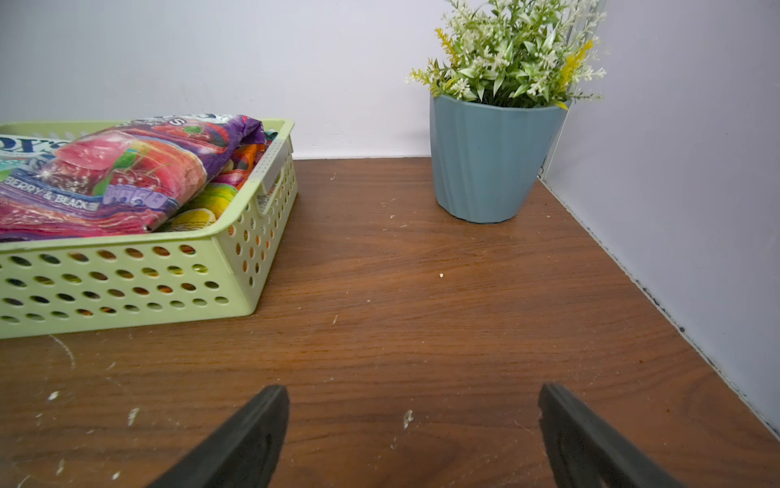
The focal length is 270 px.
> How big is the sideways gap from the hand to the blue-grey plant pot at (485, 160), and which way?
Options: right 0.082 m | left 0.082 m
right 0.082 m
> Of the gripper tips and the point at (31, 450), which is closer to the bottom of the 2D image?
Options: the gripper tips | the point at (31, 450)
the point at (31, 450)
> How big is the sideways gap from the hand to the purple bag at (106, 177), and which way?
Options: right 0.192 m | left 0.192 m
left 0.192 m
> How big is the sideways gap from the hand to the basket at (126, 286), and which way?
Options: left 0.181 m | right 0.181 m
left 0.181 m
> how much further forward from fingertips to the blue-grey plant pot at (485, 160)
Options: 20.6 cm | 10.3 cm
20.6 cm
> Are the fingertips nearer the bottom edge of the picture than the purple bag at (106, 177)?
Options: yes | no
yes
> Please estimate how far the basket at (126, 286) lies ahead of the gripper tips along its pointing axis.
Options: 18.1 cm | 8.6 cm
8.6 cm
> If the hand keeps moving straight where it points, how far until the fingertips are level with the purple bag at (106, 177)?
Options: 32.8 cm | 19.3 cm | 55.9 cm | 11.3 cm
11.3 cm
